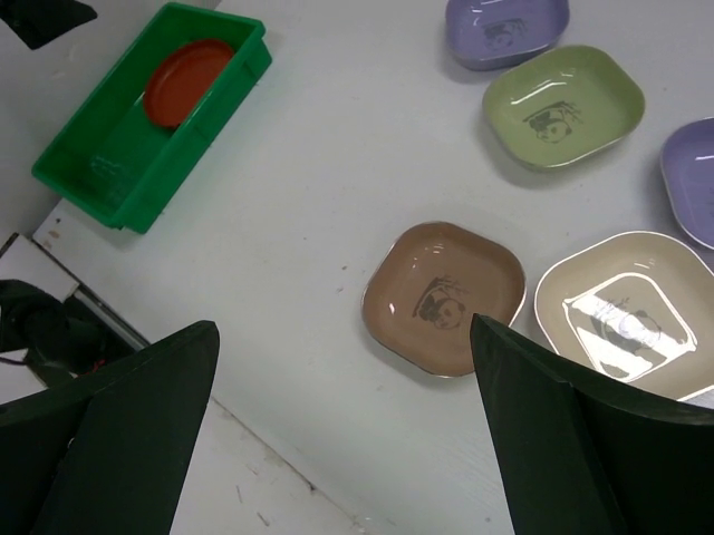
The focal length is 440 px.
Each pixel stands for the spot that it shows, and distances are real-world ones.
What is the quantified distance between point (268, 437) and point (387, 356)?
153mm

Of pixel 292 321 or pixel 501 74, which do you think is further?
pixel 501 74

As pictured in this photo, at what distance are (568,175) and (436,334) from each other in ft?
0.725

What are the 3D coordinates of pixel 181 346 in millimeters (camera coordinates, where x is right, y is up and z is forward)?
(-48, -20, 119)

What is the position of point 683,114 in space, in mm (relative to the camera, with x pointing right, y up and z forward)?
(336, 162, 451)

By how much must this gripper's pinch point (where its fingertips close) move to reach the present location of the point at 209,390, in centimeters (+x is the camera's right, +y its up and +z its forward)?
(-4.3, -1.9, -0.9)

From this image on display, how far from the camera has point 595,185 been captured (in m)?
0.453

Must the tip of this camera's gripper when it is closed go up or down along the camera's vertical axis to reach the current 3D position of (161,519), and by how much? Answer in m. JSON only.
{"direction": "down", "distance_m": 0.041}

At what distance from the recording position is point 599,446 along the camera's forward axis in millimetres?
70

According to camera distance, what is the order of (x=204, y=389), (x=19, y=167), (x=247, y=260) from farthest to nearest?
(x=19, y=167), (x=247, y=260), (x=204, y=389)

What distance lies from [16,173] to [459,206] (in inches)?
27.20

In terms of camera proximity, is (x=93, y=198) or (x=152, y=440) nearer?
(x=152, y=440)

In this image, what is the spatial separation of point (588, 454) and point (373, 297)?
389 mm

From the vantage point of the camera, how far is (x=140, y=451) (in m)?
0.096

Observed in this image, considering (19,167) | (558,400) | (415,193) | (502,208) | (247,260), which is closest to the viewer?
(558,400)

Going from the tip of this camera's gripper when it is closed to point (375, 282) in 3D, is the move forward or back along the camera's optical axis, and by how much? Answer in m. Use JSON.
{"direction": "forward", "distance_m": 0.314}

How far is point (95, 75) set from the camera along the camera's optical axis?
0.727 m

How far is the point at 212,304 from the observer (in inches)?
21.66

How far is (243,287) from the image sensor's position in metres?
0.545

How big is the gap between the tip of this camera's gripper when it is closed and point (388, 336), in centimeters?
31.1

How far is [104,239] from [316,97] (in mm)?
382

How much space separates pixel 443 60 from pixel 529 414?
1.892 ft

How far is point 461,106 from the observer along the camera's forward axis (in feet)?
1.779

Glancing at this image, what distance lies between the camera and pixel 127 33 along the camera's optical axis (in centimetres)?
74.0

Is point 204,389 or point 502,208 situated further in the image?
point 502,208

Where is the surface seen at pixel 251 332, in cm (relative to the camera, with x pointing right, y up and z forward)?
(-12.6, -7.3, 51.8)

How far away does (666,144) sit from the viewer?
413 millimetres
